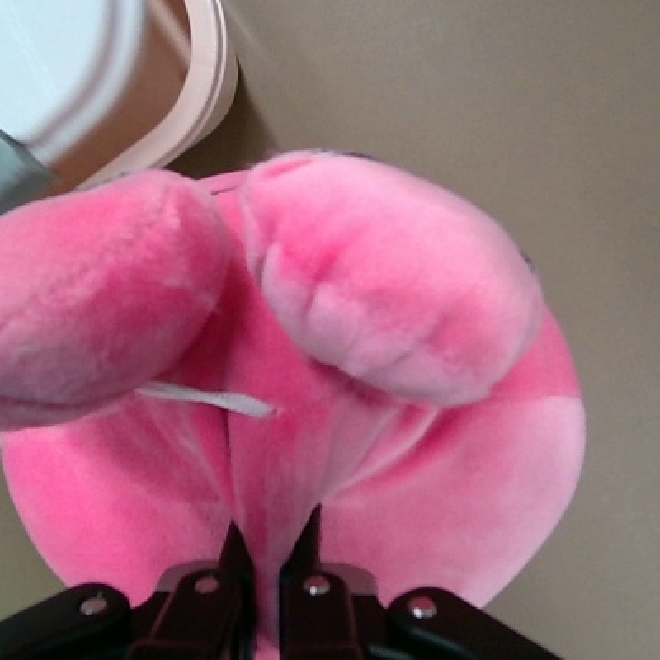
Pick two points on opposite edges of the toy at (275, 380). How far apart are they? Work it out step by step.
True span ≈ 13.5 cm
Opposite edges: (50, 562), (482, 215)
Apparent span = √((482 - 50)² + (562 - 215)²) = 554 px
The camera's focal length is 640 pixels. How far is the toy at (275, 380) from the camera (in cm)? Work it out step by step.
Distance = focal length · true span / apparent span = 640 · 13.5 / 554 = 15.6 cm
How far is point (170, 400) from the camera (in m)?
0.153
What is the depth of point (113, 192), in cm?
14.4
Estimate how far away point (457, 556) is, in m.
0.154
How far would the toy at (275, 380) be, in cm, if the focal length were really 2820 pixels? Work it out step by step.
Distance = focal length · true span / apparent span = 2820 · 13.5 / 554 = 68.7 cm
